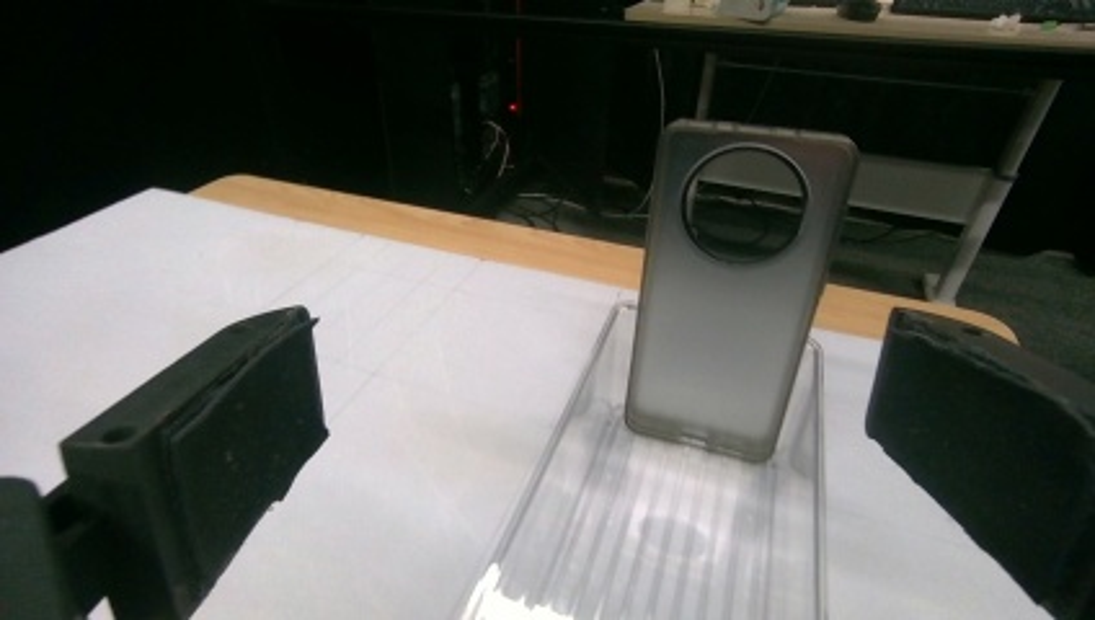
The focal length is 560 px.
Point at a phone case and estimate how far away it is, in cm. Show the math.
Pixel: (734, 285)
Edges: (642, 278), (816, 301)
Size in pixels = √((816 - 642)² + (301 - 278)²) = 176 px
Physical size ≈ 7.9 cm
Distance from the camera = focal length × physical size / size in pixels = 560 × 7.9 / 176 = 25.1 cm
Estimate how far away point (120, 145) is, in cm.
119.0
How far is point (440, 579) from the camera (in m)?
0.247
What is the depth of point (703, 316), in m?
0.272
